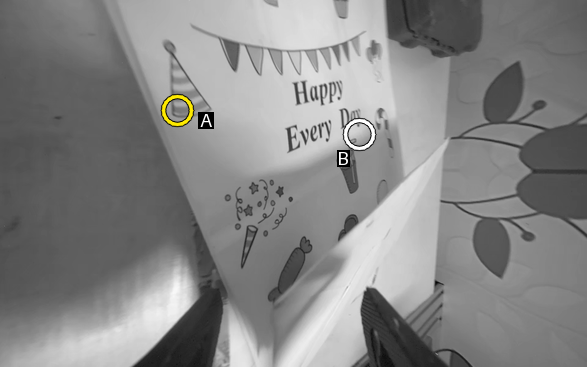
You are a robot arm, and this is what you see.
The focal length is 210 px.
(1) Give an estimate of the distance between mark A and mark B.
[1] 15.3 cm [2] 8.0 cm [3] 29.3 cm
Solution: 1
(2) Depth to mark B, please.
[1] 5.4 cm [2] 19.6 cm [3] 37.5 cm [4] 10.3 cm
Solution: 2
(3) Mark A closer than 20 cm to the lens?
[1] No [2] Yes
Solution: 2
